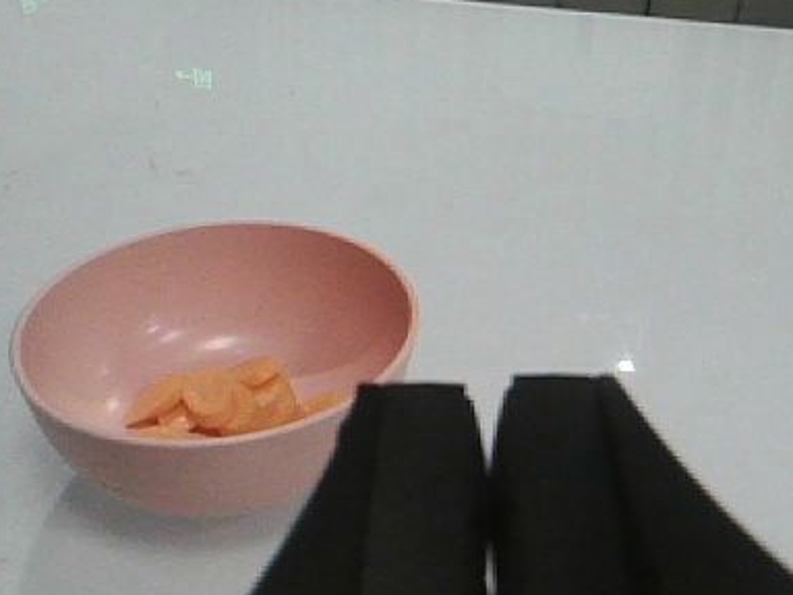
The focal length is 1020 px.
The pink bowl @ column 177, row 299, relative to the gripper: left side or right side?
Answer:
left
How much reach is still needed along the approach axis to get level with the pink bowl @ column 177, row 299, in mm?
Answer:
around 266 millimeters
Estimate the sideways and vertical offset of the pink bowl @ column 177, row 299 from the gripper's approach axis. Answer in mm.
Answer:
left 120 millimeters, then down 118 millimeters
